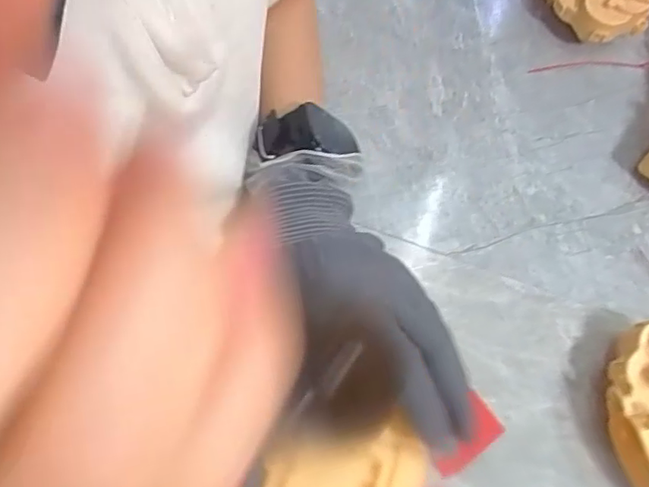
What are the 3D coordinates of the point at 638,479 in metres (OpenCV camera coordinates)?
(0.165, 0.126, 0.309)

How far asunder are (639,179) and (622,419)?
6.60 inches

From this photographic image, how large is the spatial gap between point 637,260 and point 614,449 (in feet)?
0.413

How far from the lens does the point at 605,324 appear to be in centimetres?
35.3

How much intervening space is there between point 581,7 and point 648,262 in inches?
7.41

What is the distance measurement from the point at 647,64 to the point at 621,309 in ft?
0.658

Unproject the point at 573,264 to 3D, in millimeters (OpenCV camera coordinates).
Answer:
(165, 15, 390)

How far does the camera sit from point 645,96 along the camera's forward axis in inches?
16.91

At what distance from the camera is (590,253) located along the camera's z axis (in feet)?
1.266

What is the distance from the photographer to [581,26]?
0.418 metres

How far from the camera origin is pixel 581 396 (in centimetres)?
33.8

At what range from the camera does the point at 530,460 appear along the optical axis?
32.3 cm

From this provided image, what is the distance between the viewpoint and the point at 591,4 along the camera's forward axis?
421mm

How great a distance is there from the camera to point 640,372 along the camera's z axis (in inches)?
12.56

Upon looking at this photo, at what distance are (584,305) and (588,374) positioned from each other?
0.050 meters

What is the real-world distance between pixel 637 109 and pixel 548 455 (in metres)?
0.259

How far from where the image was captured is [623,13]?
415 millimetres

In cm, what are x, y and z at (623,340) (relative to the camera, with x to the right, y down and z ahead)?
(17.0, 5.7, 33.5)
